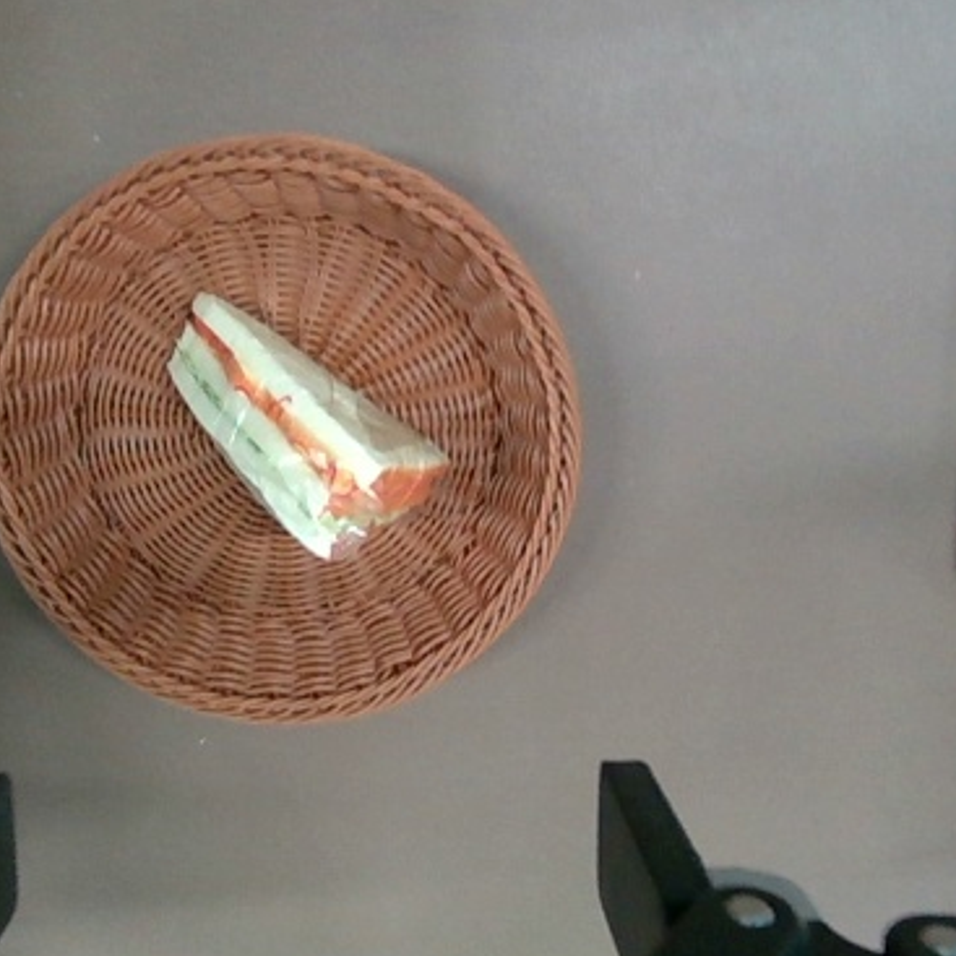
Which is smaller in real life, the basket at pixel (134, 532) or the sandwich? The sandwich.
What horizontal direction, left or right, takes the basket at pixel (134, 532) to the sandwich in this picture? Right.
